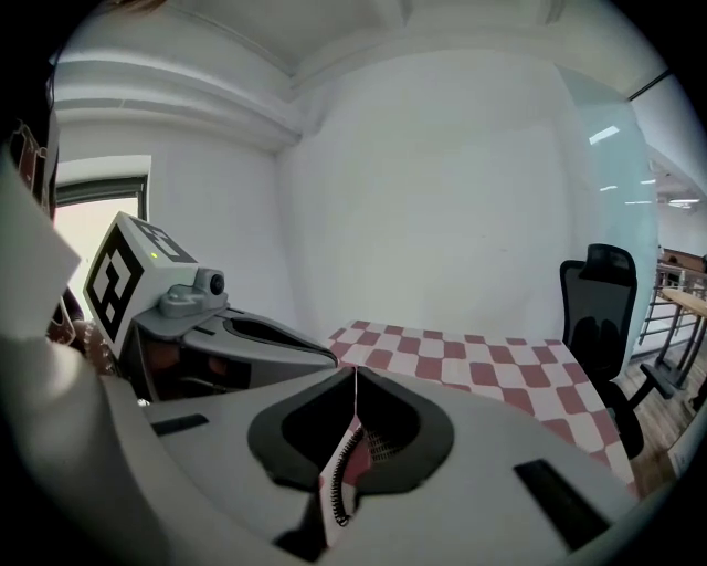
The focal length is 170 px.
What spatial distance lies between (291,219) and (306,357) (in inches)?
58.84

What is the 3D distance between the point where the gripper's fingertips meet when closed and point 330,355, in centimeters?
2.1

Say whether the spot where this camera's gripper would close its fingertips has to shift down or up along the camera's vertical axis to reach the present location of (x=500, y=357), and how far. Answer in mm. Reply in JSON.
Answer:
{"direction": "down", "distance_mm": 153}

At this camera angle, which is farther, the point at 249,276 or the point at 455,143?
the point at 249,276

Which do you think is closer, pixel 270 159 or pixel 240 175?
pixel 240 175

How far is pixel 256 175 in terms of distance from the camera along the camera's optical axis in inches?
45.16

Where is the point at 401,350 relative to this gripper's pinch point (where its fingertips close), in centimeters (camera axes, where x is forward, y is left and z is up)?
(36.1, -14.4, -15.1)

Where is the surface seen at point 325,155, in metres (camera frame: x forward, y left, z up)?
(1.073, 0.227, 0.963)

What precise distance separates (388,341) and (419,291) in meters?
0.63

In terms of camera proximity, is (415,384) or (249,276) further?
(249,276)

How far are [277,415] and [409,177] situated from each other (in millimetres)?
1154

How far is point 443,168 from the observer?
2.629ft

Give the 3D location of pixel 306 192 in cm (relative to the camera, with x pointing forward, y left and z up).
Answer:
(122.6, 39.5, 72.6)

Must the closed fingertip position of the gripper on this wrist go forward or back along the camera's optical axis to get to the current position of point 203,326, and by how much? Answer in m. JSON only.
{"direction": "back", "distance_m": 0.020}

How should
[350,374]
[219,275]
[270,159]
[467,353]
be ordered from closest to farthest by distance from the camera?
[350,374]
[219,275]
[467,353]
[270,159]

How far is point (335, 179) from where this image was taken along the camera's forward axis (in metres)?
1.10

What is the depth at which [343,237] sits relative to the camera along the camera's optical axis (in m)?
1.20

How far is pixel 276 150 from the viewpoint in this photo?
120.4cm

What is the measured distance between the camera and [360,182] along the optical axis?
3.381 feet

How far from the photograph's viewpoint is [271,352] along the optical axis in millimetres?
96

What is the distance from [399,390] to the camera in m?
0.07

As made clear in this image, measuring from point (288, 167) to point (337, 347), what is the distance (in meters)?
1.51

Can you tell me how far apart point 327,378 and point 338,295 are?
4.162 ft

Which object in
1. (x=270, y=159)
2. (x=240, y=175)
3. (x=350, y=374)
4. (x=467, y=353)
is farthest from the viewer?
(x=270, y=159)

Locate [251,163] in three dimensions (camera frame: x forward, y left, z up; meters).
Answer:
(1.079, 0.865, 0.995)

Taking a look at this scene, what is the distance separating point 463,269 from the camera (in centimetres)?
91.0

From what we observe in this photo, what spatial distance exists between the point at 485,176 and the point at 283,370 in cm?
120.1
